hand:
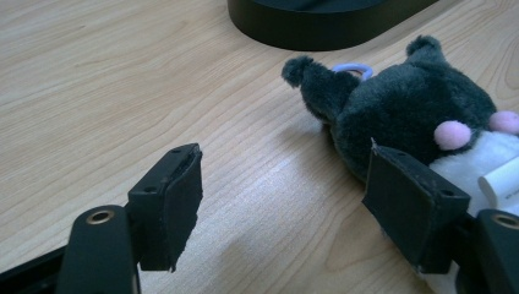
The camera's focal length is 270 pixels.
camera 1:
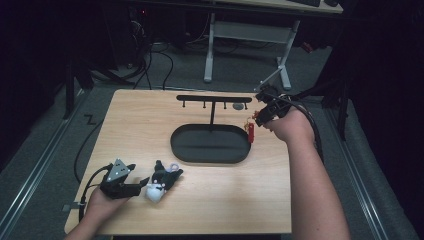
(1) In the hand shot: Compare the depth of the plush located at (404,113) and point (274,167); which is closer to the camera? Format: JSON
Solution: {"result": "plush located at (404,113)"}
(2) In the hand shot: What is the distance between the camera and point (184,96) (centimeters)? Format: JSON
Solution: {"result_cm": 18.1}
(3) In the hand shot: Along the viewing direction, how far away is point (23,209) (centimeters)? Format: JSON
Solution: {"result_cm": 13.6}
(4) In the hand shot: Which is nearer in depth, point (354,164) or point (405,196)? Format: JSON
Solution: {"result": "point (405,196)"}
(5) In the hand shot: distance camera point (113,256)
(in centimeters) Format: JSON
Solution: {"result_cm": 5.3}
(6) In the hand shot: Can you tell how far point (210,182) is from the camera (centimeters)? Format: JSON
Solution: {"result_cm": 14.1}
